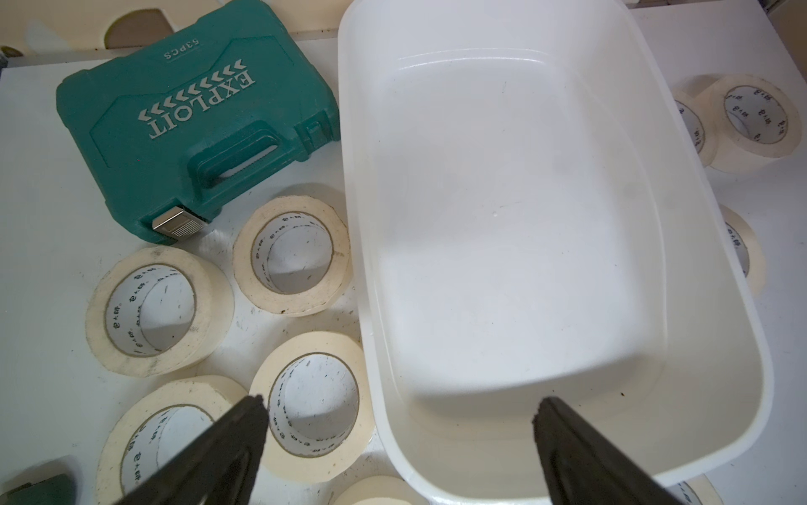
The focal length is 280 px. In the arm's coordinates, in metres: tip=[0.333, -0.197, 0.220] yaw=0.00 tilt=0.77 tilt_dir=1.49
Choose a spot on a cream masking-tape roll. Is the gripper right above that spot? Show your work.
Cream masking-tape roll: pixel (309, 381)
Where the gripper would land: (388, 373)
Gap right in the image ≈ -0.077 m
Gap up in the image ≈ -0.013 m
Image right, in the arm's axes = (cos(yaw), sin(yaw)) = (cos(0.00), sin(0.00)) = (1.000, 0.000)
Image up, in the arm's axes = (-sin(yaw), cos(yaw)) = (0.000, 1.000)
Move = gap right × image right + gap up × image up = -0.077 × (1.000, 0.000) + (-0.013) × (0.000, 1.000) = (-0.077, -0.013) m
New position = tip + move = (0.333, -0.197) + (-0.077, -0.013) = (0.256, -0.210) m
Distance to move = √((-0.077)² + (-0.013)²) = 0.078 m
Lined up (within 0.02 m)? 0.078 ≥ 0.02, so no
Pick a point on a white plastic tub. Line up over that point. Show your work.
White plastic tub: pixel (550, 274)
Where the gripper would land: (388, 373)
Gap right in the image ≈ 0.187 m
Gap up in the image ≈ 0.091 m
Image right, in the arm's axes = (cos(yaw), sin(yaw)) = (cos(0.00), sin(0.00)) = (1.000, 0.000)
Image up, in the arm's axes = (-sin(yaw), cos(yaw)) = (0.000, 1.000)
Move = gap right × image right + gap up × image up = 0.187 × (1.000, 0.000) + 0.091 × (0.000, 1.000) = (0.187, 0.091) m
New position = tip + move = (0.333, -0.197) + (0.187, 0.091) = (0.520, -0.106) m
Distance to move = √(0.187² + 0.091²) = 0.208 m
Lined up already (within 0.02 m)? 0.208 ≥ 0.02, so no
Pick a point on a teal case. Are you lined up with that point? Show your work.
Teal case: pixel (189, 118)
Where the gripper would land: (388, 373)
Gap right in the image ≈ -0.208 m
Gap up in the image ≈ 0.230 m
Image right, in the arm's axes = (cos(yaw), sin(yaw)) = (cos(0.00), sin(0.00)) = (1.000, 0.000)
Image up, in the arm's axes = (-sin(yaw), cos(yaw)) = (0.000, 1.000)
Move = gap right × image right + gap up × image up = -0.208 × (1.000, 0.000) + 0.230 × (0.000, 1.000) = (-0.208, 0.230) m
New position = tip + move = (0.333, -0.197) + (-0.208, 0.230) = (0.125, 0.033) m
Distance to move = √((-0.208)² + 0.230²) = 0.310 m
Lined up (within 0.02 m)? 0.310 ≥ 0.02, so no
